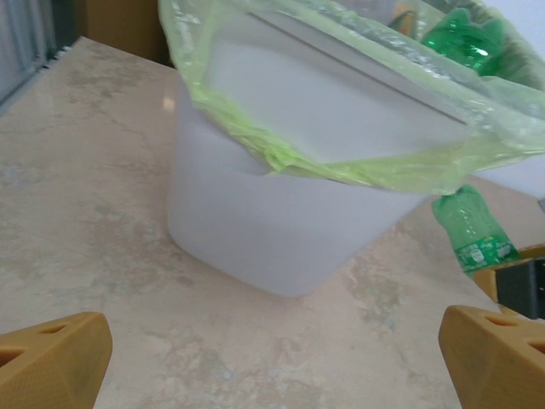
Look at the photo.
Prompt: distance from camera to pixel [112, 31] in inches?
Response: 50.6 inches

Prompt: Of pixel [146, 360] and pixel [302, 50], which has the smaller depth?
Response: Pixel [302, 50]

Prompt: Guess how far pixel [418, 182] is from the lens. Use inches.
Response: 7.1 inches

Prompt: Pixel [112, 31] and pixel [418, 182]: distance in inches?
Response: 57.5 inches

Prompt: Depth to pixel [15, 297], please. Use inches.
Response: 11.8 inches

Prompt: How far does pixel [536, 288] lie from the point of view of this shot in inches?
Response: 13.0 inches

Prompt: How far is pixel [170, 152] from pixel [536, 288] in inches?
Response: 18.2 inches

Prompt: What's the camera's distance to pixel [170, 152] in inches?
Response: 18.8 inches

